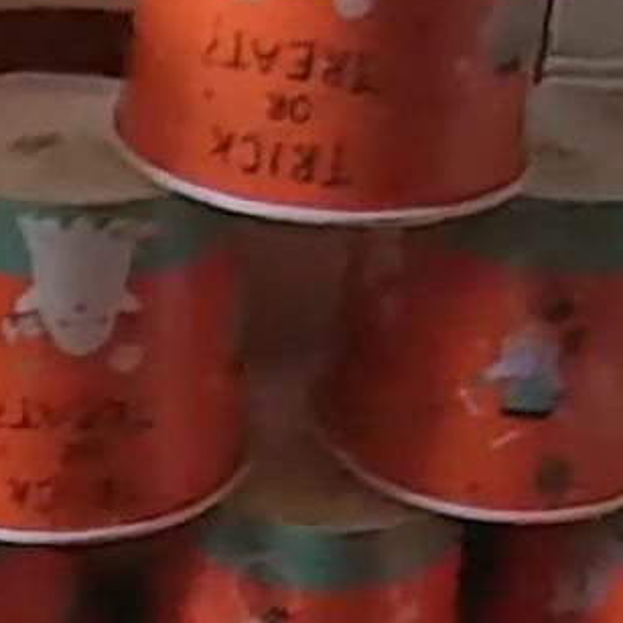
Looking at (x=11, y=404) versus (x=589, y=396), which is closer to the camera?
(x=11, y=404)

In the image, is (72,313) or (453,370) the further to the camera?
(453,370)

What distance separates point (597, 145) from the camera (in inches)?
24.57

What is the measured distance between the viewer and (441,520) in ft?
1.996

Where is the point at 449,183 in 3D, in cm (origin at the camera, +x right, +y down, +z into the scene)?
(4.9, -4.5, 53.1)

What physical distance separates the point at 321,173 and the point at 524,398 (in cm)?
13.5

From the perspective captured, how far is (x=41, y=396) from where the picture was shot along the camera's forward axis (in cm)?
54.7

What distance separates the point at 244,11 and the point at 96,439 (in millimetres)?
168

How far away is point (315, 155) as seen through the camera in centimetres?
51.3

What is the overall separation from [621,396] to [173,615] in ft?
0.713

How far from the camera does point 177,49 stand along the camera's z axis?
1.738 ft

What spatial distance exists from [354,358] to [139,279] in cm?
12.1

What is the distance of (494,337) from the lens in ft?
1.973

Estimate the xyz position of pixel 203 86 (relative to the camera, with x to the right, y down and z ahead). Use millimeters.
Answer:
(-38, -78, 524)

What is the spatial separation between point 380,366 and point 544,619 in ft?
0.470

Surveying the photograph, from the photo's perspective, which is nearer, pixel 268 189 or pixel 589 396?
pixel 268 189

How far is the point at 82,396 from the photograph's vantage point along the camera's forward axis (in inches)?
21.81

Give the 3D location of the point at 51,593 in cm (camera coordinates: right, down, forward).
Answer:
(-11.0, 12.0, 62.0)

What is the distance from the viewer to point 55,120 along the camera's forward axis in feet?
1.999

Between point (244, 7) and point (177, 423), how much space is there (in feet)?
0.553

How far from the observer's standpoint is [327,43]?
1.641 feet
